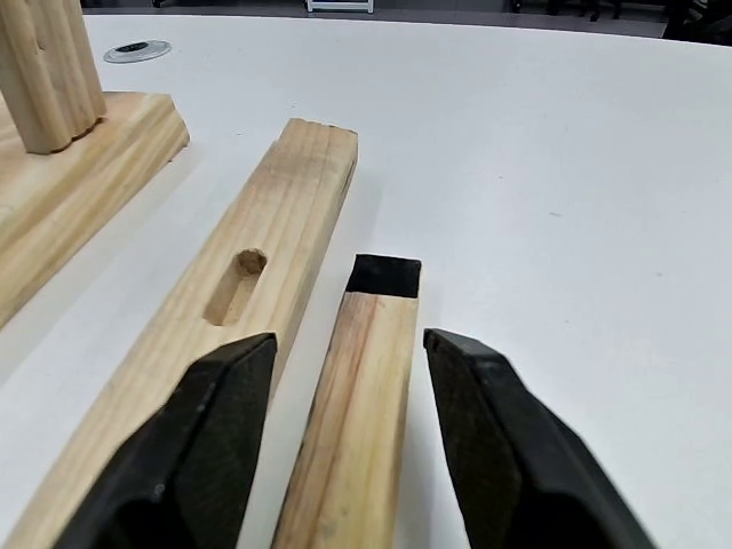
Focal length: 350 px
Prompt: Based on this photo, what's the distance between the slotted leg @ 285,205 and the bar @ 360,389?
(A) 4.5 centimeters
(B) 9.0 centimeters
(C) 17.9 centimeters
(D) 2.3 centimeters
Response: B

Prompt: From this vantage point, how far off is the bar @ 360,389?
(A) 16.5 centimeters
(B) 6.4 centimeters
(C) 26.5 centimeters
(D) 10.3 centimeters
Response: D

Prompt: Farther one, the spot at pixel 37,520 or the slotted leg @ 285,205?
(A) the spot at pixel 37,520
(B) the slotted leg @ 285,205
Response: B

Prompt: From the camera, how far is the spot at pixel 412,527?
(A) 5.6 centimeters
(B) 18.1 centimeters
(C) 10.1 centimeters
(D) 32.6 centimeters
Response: C

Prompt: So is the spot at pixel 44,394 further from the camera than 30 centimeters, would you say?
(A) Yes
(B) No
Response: B

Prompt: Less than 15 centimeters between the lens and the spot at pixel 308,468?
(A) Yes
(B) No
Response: A

